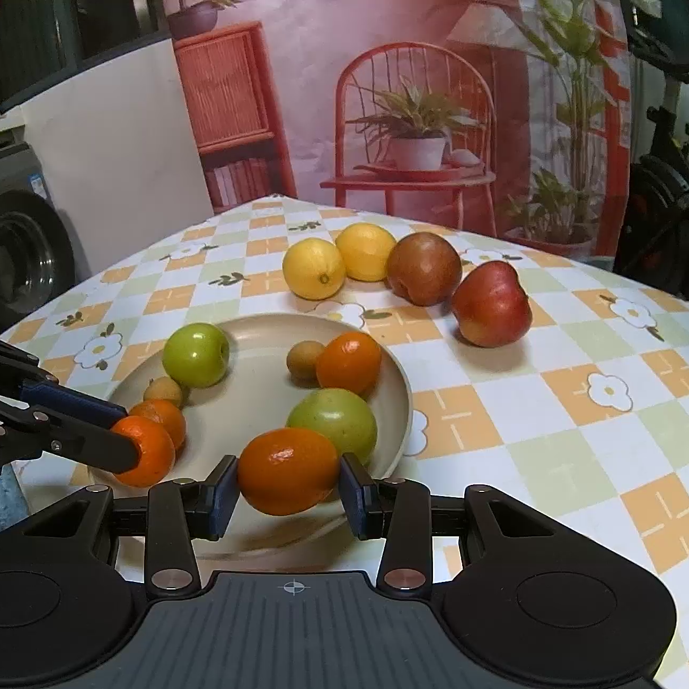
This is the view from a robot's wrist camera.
### Scanning the image left to right, which of the red apple seen at (x=491, y=307) or the small orange seen at (x=288, y=469) would the arm reach last?
the red apple

### Would a gripper moving from the red apple seen at (x=491, y=307) to the small orange seen at (x=288, y=469) need to go leftward in the frame?
yes

### If fog creeps into the image from the top edge, which of the small orange seen at (x=288, y=469) or the red apple seen at (x=491, y=307) is swallowed first?
the red apple

